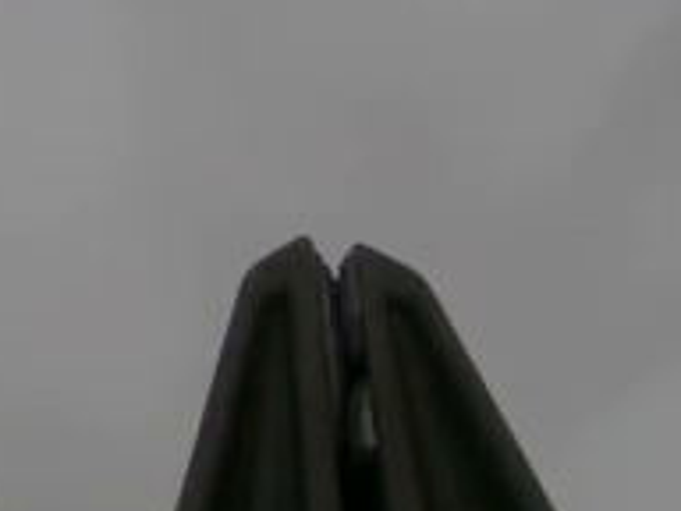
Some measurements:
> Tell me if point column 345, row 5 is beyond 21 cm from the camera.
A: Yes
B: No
A
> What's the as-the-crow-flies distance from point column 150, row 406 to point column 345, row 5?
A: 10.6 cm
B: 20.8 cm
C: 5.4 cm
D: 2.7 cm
B
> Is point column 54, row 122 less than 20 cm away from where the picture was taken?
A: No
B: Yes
A
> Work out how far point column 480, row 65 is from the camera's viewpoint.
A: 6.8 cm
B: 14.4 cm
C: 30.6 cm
C
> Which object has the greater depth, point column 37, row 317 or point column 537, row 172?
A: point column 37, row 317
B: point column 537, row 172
A
